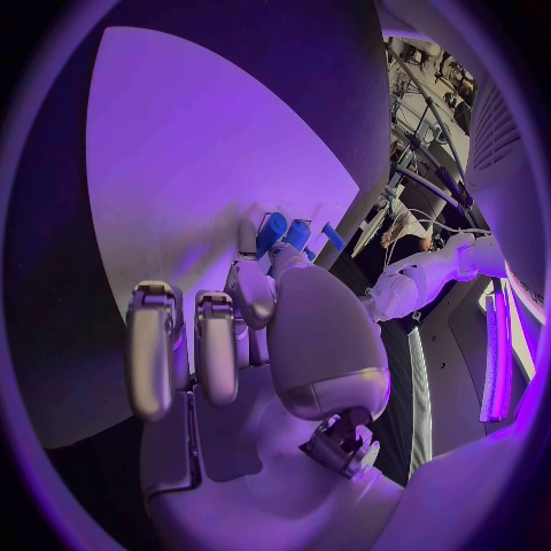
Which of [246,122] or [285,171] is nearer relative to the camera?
[246,122]

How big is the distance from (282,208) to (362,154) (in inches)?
7.21

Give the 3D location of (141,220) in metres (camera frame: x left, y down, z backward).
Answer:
(0.074, -0.025, -0.068)

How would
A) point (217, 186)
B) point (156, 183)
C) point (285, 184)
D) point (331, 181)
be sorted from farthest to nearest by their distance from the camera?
point (331, 181) > point (285, 184) > point (217, 186) > point (156, 183)

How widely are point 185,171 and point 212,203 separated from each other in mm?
28

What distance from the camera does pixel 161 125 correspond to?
48 millimetres

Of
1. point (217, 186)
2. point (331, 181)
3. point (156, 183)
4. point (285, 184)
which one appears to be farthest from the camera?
point (331, 181)

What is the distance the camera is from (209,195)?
0.300ft

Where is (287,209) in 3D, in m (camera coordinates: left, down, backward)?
(-0.017, -0.056, -0.158)

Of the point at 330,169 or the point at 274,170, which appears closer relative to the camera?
the point at 274,170

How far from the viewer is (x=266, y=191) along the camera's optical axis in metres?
0.12

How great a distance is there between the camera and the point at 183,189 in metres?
0.08

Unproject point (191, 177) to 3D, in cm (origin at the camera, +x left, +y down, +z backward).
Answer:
(4.6, -4.5, -7.5)

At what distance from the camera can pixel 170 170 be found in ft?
0.21

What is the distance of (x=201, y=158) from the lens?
0.07 metres

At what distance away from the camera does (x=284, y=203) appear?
5.87 inches

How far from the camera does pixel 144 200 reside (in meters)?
0.06

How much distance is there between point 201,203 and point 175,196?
0.062 ft

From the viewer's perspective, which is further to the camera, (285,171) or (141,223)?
(285,171)

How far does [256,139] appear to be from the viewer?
0.285 ft

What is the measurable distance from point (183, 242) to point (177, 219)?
1.6 centimetres

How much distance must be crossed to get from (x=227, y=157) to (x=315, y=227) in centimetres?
17.1

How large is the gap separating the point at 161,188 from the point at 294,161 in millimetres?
106
